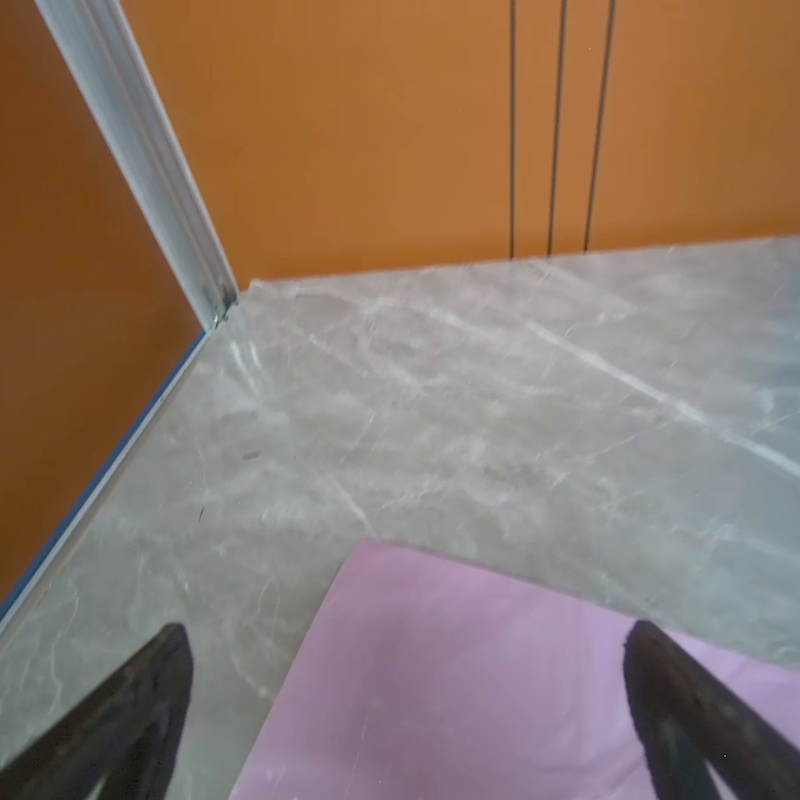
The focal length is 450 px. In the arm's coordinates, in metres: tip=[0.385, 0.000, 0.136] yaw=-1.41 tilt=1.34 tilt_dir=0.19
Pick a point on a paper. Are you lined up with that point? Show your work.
Paper: at (479, 679)
Spot straight below the gripper: (446, 793)
Error right in the image: about 0.017 m
Error up in the image: about 0.036 m
Image right, in the arm's axes = (cos(yaw), sin(yaw)) = (cos(-1.41), sin(-1.41)) = (0.160, -0.987)
Image up, in the arm's axes = (-sin(yaw), cos(yaw)) = (0.987, 0.160)
Move = error right * image right + error up * image up = 0.017 * (0.160, -0.987) + 0.036 * (0.987, 0.160) = (0.038, -0.011) m
Goal = tip + move = (0.385, 0.000) + (0.038, -0.011) = (0.423, -0.011) m
Distance to move = sqrt(0.038^2 + (-0.011)^2) = 0.040 m
Lined up (within 0.02 m)? 0.040 >= 0.02, so no
